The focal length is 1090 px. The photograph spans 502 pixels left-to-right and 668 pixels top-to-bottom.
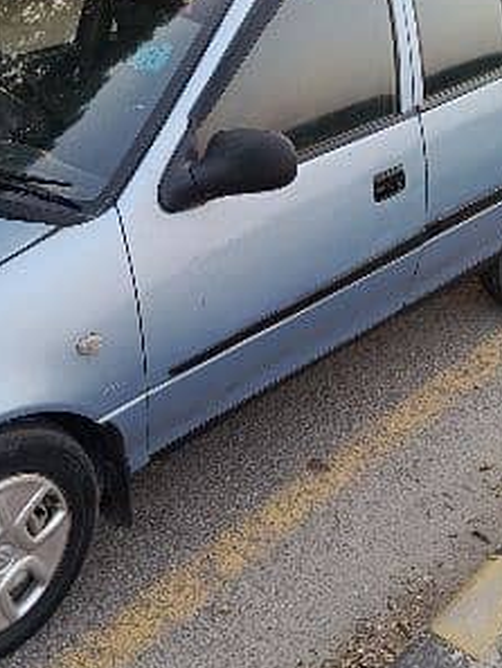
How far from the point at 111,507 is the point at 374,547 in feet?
2.70

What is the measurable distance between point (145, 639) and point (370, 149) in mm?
1571

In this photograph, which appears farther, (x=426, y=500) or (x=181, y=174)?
(x=426, y=500)

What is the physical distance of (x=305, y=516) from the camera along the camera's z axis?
3366 millimetres

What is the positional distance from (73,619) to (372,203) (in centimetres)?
151

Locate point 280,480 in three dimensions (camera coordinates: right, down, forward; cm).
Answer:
(9, 47, 353)

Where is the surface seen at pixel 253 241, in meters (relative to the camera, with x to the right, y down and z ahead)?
(0.01, -0.25, 2.96)

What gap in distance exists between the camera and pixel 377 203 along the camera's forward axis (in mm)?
3373

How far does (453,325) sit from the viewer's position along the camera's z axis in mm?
4523

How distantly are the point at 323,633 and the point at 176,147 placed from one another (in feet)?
4.37

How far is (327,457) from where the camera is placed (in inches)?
143

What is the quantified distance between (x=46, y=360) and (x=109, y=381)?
22 cm

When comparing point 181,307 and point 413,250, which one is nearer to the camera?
point 181,307

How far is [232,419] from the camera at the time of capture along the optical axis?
344 cm

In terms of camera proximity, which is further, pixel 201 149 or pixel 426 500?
pixel 426 500

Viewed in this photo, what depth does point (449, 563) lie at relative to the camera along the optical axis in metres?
3.21

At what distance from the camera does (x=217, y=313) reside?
293 cm

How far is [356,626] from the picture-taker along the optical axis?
295 cm

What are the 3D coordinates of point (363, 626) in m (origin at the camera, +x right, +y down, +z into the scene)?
(0.30, 0.77, 2.95)

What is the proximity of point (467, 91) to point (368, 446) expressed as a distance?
1254 mm

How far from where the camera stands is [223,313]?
2.95m
